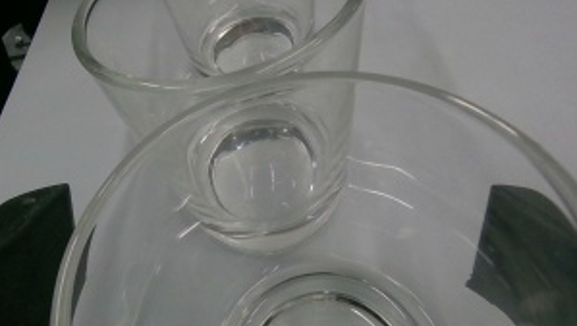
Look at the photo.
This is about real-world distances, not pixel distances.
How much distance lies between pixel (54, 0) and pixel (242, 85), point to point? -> 10.6 in
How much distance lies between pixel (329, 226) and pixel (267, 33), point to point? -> 4.2 in
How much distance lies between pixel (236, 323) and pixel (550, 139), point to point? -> 5.3 in
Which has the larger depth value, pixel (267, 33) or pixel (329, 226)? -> pixel (267, 33)
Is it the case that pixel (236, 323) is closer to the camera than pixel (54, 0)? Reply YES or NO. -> YES
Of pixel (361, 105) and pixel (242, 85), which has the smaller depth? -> pixel (242, 85)
